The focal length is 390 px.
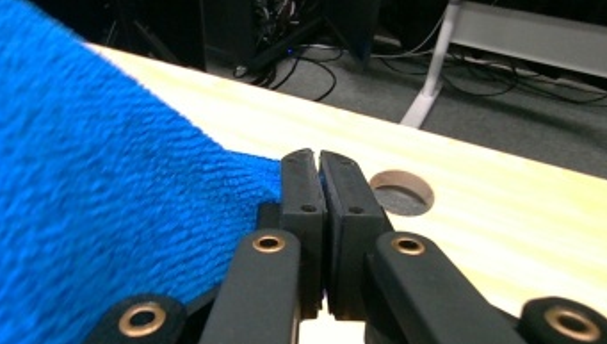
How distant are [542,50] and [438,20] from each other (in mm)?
516

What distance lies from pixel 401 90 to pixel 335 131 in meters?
1.392

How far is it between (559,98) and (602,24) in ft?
0.988

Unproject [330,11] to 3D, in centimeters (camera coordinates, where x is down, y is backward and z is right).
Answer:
(-75.6, -182.7, 12.4)

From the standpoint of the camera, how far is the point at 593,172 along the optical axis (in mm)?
1341

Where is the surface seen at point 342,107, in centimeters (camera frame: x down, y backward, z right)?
(-25.4, -154.2, 15.3)

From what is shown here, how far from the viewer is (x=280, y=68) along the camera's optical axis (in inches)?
68.94

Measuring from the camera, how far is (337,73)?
1740 mm

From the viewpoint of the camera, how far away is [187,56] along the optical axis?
1547mm

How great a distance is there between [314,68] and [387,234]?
69.26 inches

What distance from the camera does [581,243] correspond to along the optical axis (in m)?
0.269

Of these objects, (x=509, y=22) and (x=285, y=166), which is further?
(x=509, y=22)

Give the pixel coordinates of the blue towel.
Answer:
[40,216]

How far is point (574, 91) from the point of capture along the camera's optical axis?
5.569 feet

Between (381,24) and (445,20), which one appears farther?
(381,24)

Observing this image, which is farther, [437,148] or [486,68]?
[486,68]

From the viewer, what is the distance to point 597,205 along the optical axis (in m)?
0.295

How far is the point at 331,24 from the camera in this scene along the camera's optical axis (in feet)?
5.989
